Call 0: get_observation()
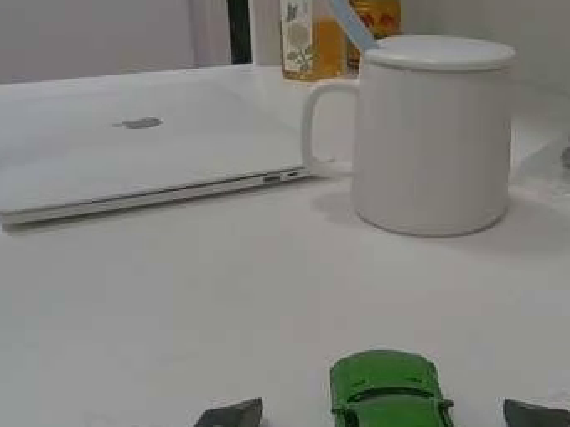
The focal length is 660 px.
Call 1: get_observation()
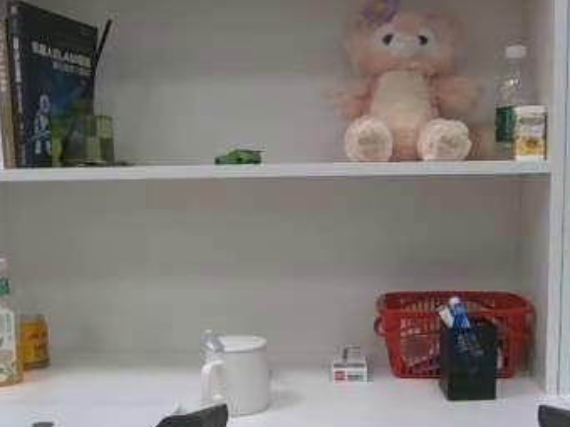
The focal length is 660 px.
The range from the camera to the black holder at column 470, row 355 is 915 mm.
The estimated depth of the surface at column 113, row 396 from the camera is 1017 mm.
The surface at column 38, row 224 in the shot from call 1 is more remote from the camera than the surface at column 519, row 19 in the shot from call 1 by 172 mm.
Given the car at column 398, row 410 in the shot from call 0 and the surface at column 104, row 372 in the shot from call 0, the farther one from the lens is the surface at column 104, row 372 in the shot from call 0.
